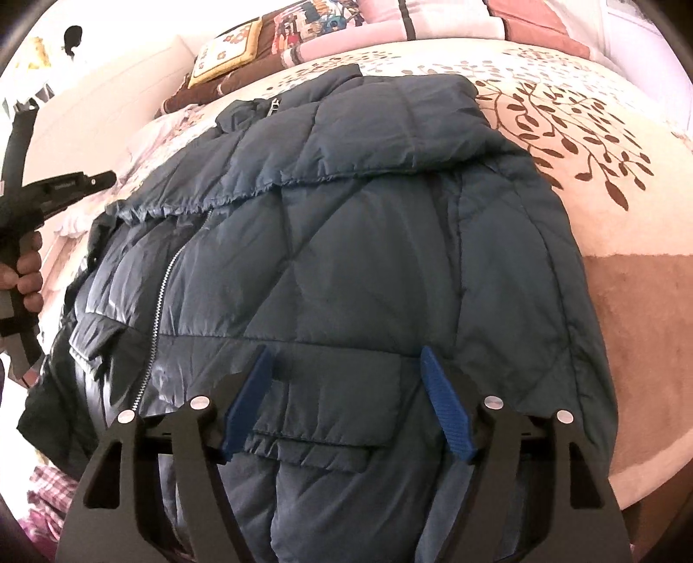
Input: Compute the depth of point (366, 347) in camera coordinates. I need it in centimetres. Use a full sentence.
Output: The distance between the lens and point (366, 347) is 11.1 cm.
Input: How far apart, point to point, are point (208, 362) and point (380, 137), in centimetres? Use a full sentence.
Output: The Euclidean distance from point (208, 362) to point (380, 137) measures 17.9 cm.
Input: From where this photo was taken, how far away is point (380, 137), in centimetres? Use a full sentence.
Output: Point (380, 137) lies at roughly 16.5 cm from the camera.
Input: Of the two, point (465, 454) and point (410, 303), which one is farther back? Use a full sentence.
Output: Of the pair point (465, 454) and point (410, 303), the one farther out is point (410, 303).
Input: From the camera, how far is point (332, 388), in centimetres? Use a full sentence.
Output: From where the picture was taken, point (332, 388) is about 10.5 cm away.
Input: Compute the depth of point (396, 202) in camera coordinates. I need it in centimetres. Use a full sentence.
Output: In camera coordinates, point (396, 202) has a depth of 14.8 cm.
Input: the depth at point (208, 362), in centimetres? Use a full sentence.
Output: The camera sees point (208, 362) at a depth of 12.8 cm.
